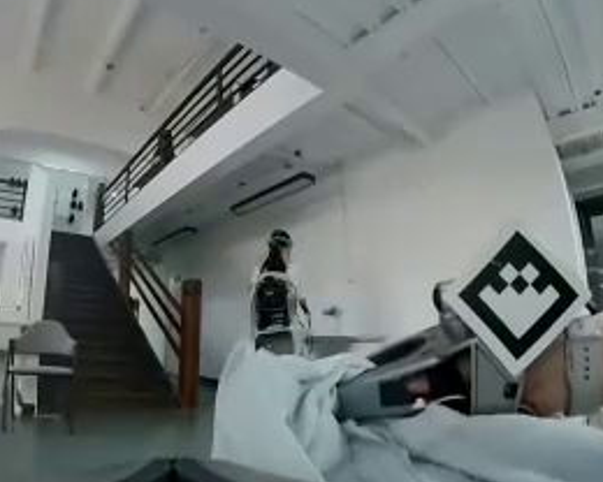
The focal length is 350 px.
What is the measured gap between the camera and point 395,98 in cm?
291.3

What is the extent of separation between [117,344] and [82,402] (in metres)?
1.110

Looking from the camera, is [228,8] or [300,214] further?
[300,214]

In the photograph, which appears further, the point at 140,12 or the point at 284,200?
the point at 140,12

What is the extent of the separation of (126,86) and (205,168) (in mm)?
5421

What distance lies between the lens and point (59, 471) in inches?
50.31

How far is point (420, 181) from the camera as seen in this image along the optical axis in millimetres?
3463

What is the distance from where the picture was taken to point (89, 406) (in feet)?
8.602

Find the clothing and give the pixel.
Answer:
[367, 434]

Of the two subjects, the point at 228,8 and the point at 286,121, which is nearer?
the point at 228,8

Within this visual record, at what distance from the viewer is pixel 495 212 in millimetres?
2998

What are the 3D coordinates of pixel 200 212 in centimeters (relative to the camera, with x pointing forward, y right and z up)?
(507.9, -146.5, 45.7)

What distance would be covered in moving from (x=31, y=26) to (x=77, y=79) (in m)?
1.851

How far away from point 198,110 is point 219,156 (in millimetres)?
1475

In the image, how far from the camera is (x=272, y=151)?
12.415 feet

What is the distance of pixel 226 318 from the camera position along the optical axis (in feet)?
16.006

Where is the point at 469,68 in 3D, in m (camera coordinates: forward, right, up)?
(2.777, 1.383, 1.360)

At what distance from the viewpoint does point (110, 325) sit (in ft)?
12.901
